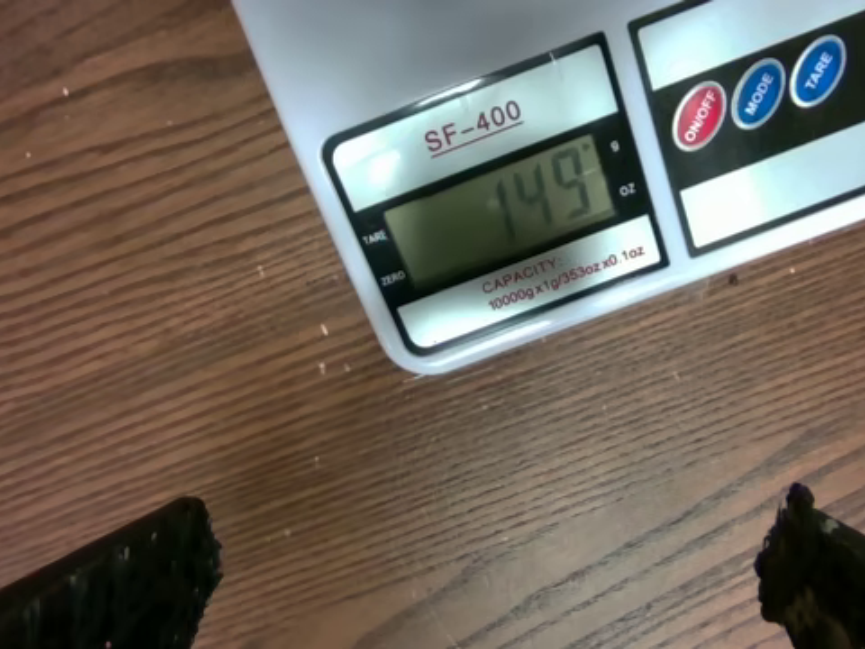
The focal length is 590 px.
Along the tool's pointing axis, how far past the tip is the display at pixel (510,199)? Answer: about 66 mm
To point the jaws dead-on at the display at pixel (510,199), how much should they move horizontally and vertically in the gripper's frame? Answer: right 2 mm, up 39 mm
